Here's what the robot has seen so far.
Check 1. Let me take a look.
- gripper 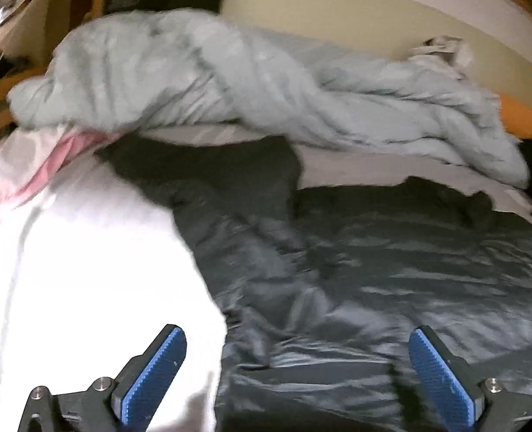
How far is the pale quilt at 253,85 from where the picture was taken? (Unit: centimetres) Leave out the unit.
50.1

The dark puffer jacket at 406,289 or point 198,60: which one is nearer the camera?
dark puffer jacket at 406,289

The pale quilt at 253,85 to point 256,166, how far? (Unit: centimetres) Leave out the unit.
31.3

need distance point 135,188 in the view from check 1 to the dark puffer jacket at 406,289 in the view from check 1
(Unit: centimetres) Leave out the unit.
34.1

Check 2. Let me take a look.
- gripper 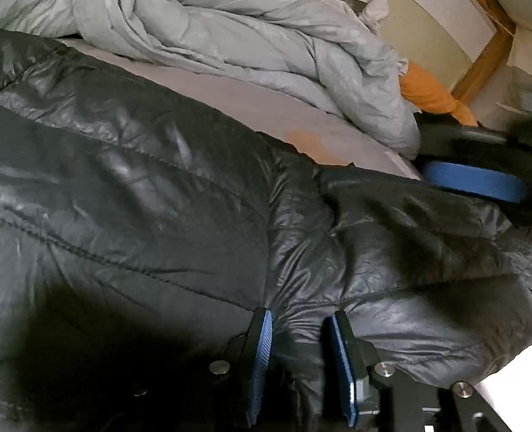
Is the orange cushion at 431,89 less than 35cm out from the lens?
No

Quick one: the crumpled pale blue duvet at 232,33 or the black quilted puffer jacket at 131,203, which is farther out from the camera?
crumpled pale blue duvet

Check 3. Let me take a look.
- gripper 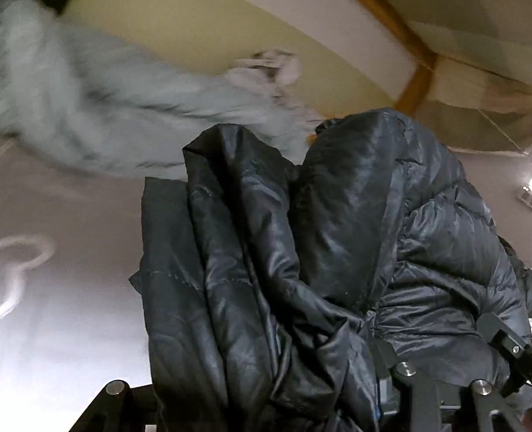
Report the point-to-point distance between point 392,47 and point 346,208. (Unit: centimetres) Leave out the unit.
125.0

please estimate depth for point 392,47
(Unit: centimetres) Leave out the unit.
93.6

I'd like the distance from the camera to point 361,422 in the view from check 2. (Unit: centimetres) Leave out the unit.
5.5

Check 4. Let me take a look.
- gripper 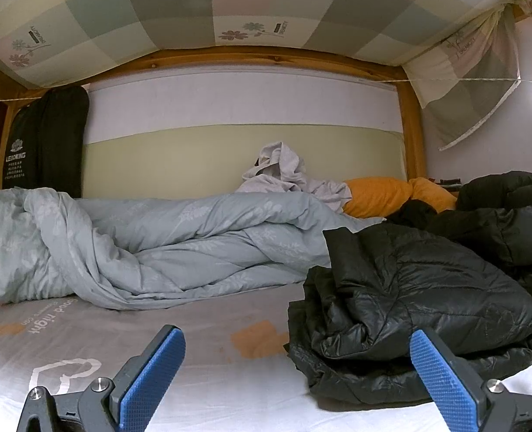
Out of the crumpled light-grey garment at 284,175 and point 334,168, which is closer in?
crumpled light-grey garment at 284,175

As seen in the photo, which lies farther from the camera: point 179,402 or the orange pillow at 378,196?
orange pillow at 378,196

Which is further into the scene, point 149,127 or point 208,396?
point 149,127

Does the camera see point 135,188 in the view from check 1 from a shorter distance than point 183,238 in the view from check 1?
No

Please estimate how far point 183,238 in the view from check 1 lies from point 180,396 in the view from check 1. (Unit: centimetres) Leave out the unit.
14.8

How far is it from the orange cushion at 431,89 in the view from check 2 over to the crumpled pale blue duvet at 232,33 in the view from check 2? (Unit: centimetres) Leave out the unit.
70.8

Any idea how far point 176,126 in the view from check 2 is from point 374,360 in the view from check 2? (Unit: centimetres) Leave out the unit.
13.9

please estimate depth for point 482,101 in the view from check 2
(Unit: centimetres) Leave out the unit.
81.1

